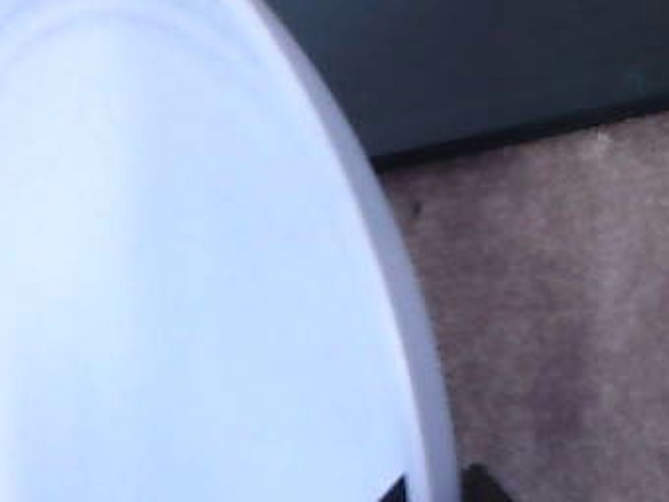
What's the depth to the spot at (x=406, y=227)?
Options: 139 mm | 269 mm | 518 mm | 999 mm
269 mm
Can you estimate how far the spot at (x=406, y=227) is from the plate at pixel (x=93, y=304)?
Options: 68 mm | 106 mm
106 mm
From this vantage point, how far off is the plate at pixel (x=93, y=304)?
Options: 342 mm | 192 mm | 108 mm | 61 mm
192 mm
Which is nearer in depth, the spot at (x=540, y=18) or the spot at (x=65, y=278)?
Options: the spot at (x=65, y=278) | the spot at (x=540, y=18)
the spot at (x=65, y=278)
whats closer to the camera the spot at (x=252, y=101) or the spot at (x=626, y=455)
Options: the spot at (x=252, y=101) | the spot at (x=626, y=455)
the spot at (x=252, y=101)
